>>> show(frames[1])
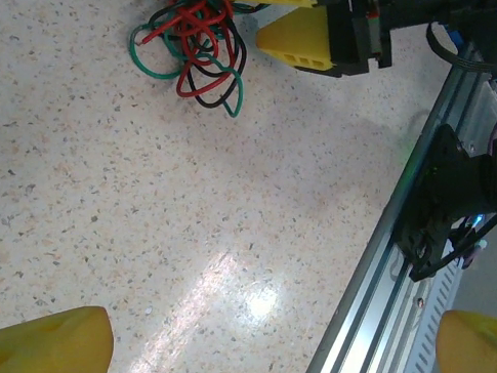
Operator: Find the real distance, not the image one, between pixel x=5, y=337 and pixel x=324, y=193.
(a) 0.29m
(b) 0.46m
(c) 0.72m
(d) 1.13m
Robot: a
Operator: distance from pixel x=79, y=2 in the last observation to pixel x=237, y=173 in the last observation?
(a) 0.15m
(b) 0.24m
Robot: a
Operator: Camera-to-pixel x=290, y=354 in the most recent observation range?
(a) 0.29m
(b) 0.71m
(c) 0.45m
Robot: a
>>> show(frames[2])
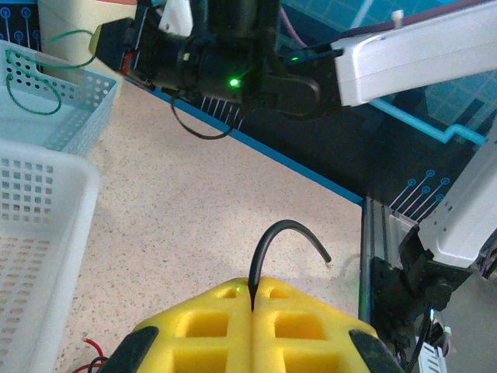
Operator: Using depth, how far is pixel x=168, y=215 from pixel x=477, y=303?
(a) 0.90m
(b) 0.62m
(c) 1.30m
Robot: b
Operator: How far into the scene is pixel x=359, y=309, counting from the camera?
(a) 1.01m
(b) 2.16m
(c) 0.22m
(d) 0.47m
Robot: d
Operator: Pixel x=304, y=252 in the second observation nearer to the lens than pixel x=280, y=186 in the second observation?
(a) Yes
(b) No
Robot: a
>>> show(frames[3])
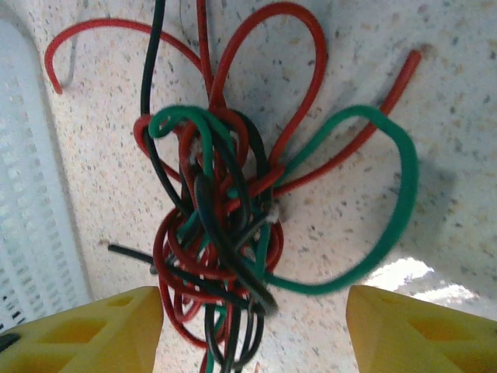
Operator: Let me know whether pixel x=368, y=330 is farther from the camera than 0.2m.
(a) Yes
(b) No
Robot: b
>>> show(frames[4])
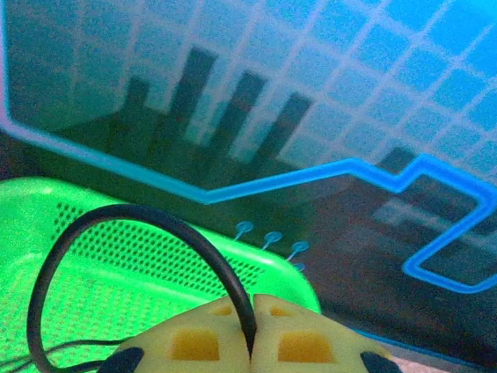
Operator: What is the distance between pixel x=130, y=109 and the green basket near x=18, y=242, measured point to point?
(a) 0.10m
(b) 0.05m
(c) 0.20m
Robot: c
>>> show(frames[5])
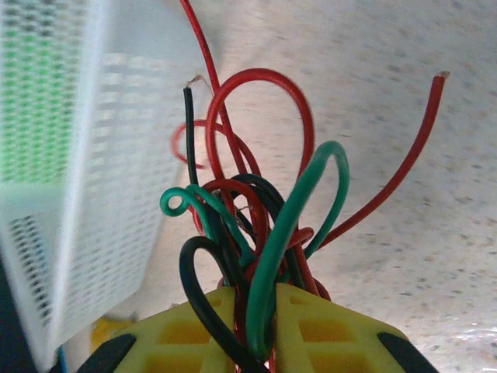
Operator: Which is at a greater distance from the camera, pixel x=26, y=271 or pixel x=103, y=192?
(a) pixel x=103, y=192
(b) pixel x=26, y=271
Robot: b
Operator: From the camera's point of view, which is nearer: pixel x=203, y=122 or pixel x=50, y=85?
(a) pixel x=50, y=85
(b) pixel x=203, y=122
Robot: b
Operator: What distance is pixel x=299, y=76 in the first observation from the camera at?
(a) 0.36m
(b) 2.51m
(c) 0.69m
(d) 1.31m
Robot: a
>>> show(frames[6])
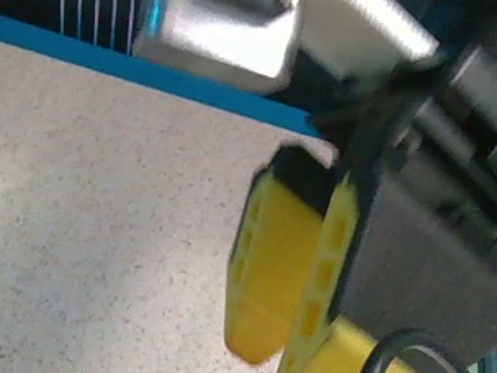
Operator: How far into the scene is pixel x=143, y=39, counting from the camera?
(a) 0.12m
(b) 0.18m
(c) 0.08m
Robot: b
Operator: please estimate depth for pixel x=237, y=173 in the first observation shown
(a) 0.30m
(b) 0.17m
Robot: a
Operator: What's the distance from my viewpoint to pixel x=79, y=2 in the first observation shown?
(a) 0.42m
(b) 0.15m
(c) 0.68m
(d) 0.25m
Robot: d
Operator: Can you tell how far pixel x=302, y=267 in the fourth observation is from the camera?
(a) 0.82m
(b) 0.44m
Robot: b
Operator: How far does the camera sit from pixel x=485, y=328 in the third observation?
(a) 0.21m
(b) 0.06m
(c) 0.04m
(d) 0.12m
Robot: b
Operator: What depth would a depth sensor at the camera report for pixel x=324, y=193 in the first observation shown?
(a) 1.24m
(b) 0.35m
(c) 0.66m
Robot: b
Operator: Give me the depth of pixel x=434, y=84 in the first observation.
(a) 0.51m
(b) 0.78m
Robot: a
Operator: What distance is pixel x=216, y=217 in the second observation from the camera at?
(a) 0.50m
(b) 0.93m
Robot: a
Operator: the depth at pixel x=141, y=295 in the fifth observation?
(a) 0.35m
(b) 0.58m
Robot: a
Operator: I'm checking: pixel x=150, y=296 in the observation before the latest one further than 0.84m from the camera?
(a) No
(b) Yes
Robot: a
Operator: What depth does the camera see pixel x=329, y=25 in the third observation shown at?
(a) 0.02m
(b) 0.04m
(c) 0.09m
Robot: c
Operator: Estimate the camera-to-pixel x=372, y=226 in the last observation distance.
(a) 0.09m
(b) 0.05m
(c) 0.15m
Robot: c
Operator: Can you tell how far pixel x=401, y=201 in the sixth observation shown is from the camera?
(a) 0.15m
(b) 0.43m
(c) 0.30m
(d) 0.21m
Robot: a
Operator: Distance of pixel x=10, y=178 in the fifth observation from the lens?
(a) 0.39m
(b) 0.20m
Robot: a
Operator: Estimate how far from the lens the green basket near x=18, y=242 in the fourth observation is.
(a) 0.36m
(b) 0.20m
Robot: a
